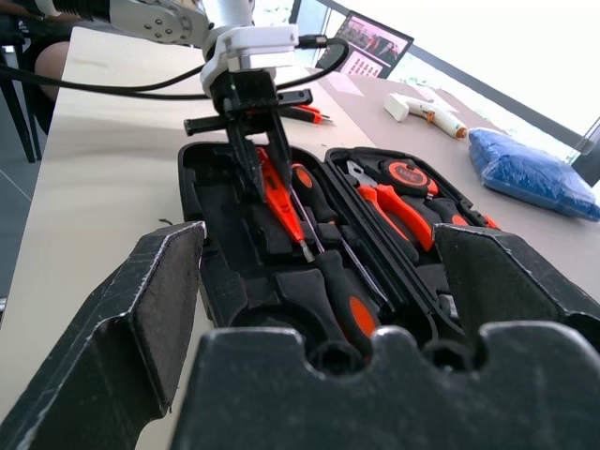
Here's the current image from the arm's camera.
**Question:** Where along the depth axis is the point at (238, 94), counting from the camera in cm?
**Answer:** 28.2 cm

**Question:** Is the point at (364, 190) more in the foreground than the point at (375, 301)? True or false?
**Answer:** false

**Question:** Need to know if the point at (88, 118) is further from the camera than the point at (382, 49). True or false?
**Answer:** false

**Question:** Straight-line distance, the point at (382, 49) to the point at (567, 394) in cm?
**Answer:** 110.5 cm

